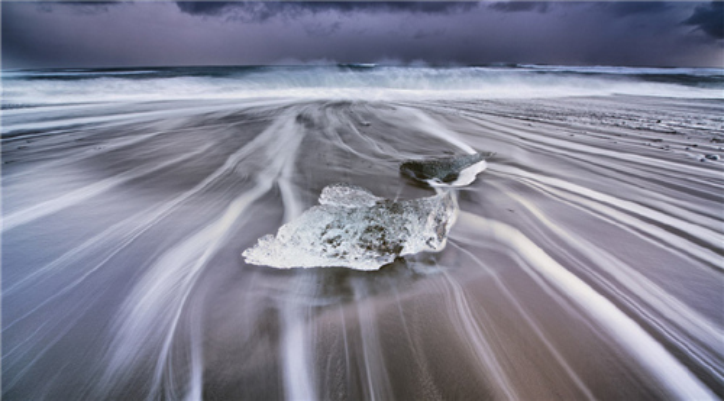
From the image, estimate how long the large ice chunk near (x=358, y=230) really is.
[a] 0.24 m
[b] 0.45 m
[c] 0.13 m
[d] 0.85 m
[d] 0.85 m
